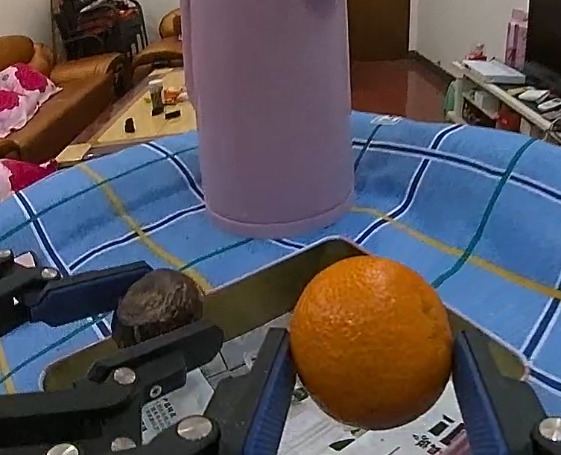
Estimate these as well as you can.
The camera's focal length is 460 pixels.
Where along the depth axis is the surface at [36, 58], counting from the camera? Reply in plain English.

Approximately 301 cm.

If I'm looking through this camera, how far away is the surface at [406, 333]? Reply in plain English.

About 10 cm.

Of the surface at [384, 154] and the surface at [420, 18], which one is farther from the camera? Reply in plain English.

The surface at [420, 18] is further.

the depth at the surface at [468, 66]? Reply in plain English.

That's 210 cm.

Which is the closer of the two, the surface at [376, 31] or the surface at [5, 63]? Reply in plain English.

Looks like the surface at [5, 63].

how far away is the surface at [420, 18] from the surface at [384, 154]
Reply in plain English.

Around 397 cm.

